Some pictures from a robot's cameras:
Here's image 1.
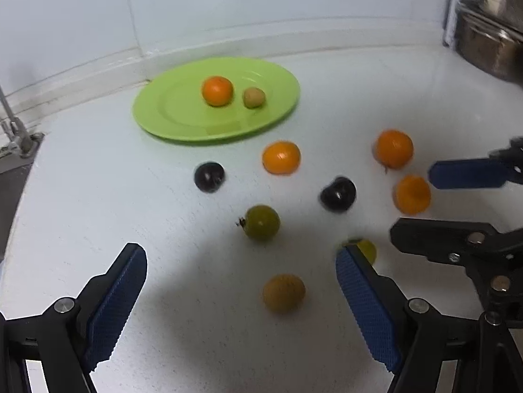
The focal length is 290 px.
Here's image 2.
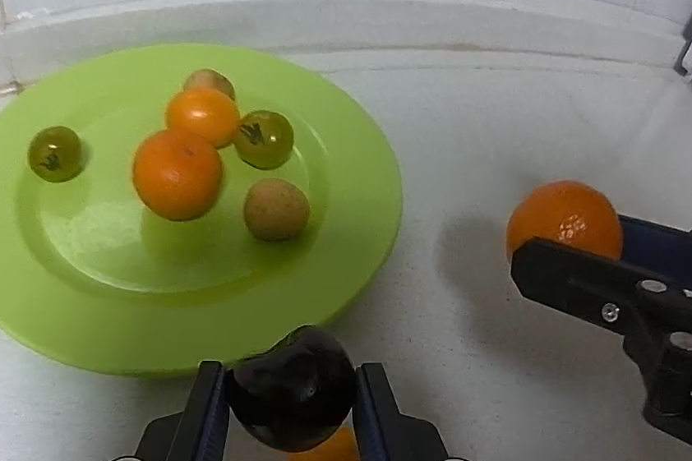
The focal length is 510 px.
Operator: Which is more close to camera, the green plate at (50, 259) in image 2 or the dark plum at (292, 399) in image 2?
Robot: The dark plum is closest.
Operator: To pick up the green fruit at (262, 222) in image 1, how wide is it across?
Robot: Maybe 1.1 inches.
